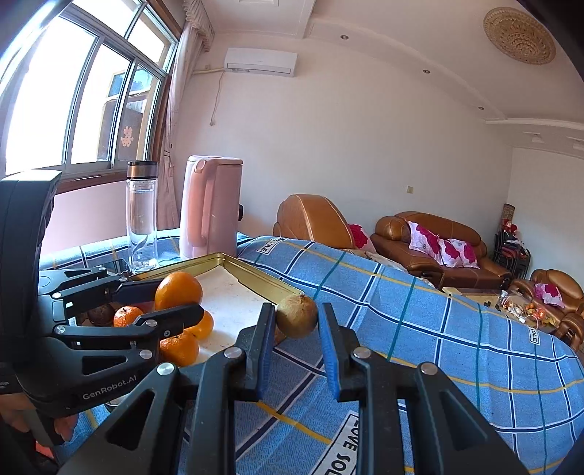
the blue checked tablecloth at pixel 438,329 depth estimate	0.297m
distance between the blue checked tablecloth at pixel 438,329 and the point at 315,373	0.222m
depth at the point at 315,373	0.233m
the point at 288,215-the rough brown-green round fruit at pixel 296,316 closer to camera	The rough brown-green round fruit at pixel 296,316
distant one of the point at 115,287, the point at 274,131	The point at 274,131
the point at 203,342 farther than the point at 343,412 by	0.060m
